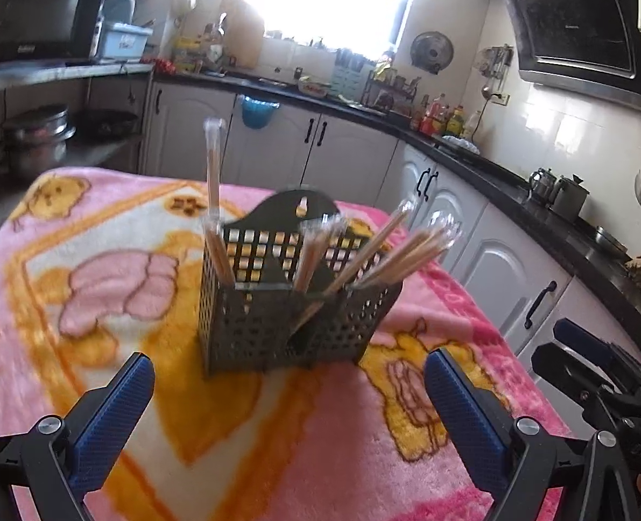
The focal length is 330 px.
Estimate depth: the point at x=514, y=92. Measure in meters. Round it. 1.46
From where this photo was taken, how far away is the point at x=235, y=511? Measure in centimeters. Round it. 18
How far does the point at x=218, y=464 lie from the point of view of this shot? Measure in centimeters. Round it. 21
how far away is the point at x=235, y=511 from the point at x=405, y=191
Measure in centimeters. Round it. 143
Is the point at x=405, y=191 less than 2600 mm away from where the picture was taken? yes
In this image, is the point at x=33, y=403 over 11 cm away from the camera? yes
